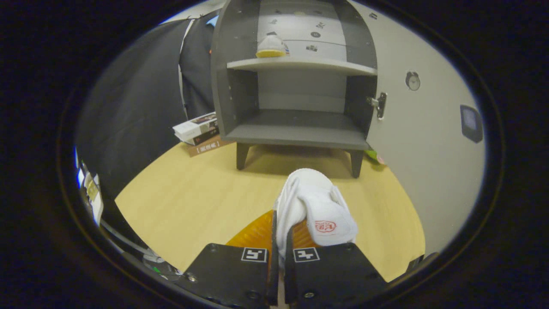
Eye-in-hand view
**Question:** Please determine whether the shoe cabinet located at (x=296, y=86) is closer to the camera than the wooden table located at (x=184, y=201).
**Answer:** no

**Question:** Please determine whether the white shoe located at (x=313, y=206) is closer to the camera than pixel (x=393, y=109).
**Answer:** yes

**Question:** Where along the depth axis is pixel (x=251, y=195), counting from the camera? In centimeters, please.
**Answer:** Maybe 30.0 centimeters.

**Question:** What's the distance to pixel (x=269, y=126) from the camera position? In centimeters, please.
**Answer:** Somewhere near 32.7 centimeters.

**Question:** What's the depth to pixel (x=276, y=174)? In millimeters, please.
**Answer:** 363 millimeters.

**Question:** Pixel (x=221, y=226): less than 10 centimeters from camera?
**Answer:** no

